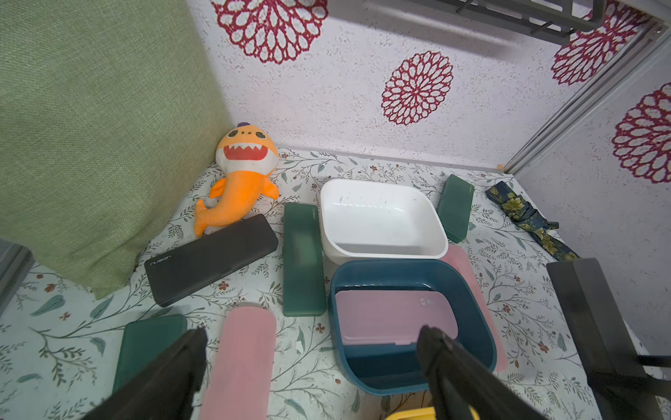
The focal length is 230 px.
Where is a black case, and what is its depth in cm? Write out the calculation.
Position in the image: (189, 267)
Edges: (200, 238), (220, 278)
Size in the image = sqrt((220 - 200)^2 + (278 - 238)^2) = 45 px
Actual size: about 7.0 cm
Distance from the camera = focal length * actual size / size in the image = 230 * 7.0 / 45 = 35.8 cm
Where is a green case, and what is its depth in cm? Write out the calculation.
Position in the image: (304, 302)
Edges: (304, 204), (304, 316)
Size in the image = 316 - 204 = 112 px
Actual size: about 19.3 cm
Distance from the camera = focal length * actual size / size in the image = 230 * 19.3 / 112 = 39.6 cm
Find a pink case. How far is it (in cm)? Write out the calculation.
Position in the image: (236, 396)
Edges: (214, 361), (272, 369)
Size in the image = sqrt((272 - 214)^2 + (369 - 361)^2) = 59 px
Actual size: about 7.5 cm
Distance from the camera = focal length * actual size / size in the image = 230 * 7.5 / 59 = 29.2 cm
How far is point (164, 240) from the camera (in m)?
0.392
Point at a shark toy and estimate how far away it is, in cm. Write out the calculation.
Position in the image: (248, 158)
Edges: (228, 224), (263, 131)
Size in the image = sqrt((263 - 228)^2 + (224 - 131)^2) = 99 px
Actual size: about 18.0 cm
Distance from the camera = focal length * actual size / size in the image = 230 * 18.0 / 99 = 41.8 cm
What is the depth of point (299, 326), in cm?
36.1
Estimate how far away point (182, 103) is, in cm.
34.5
